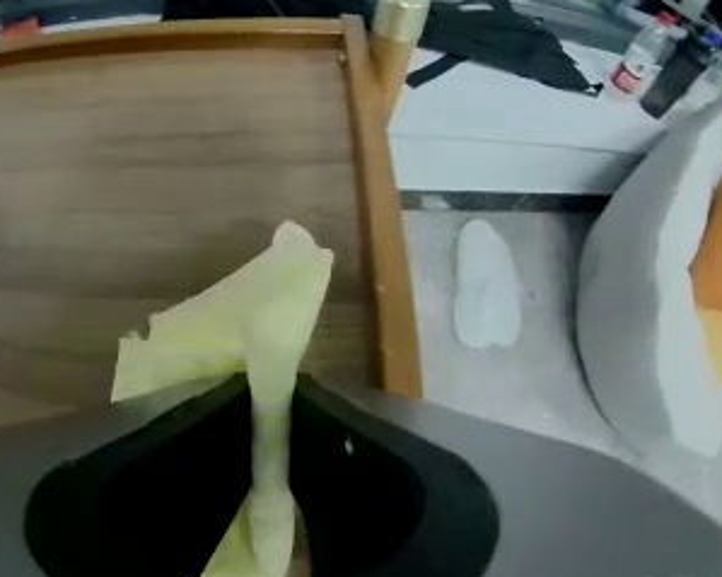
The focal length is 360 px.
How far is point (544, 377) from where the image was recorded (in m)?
0.878

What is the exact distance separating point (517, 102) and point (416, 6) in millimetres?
641

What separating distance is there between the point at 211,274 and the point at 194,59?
125 mm

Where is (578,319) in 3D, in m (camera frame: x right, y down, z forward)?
(0.545, 0.094, 0.913)

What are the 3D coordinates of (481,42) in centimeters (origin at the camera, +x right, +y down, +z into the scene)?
(27.0, -47.7, 64.0)

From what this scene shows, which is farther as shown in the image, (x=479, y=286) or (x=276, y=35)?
(x=479, y=286)

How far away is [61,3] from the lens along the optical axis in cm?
47.2

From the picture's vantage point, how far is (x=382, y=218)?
134 millimetres

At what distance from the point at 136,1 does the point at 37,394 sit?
0.855m

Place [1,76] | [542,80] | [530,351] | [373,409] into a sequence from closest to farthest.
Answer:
[373,409]
[1,76]
[542,80]
[530,351]

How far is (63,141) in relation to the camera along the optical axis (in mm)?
130

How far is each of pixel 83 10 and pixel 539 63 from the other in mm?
1022

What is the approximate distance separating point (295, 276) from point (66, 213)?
10.6 centimetres

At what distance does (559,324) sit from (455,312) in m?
0.288

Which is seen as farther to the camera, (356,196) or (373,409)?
(356,196)

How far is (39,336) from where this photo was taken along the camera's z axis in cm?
10.9

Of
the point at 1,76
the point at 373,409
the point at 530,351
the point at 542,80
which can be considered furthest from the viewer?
the point at 530,351

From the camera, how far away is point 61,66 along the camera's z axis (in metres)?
0.139

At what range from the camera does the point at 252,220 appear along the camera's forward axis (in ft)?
0.457

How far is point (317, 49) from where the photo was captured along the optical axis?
171mm

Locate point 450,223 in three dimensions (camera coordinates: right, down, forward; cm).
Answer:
(23.5, -16.3, 95.8)

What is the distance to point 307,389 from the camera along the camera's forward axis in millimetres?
105

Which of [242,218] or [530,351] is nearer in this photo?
[242,218]
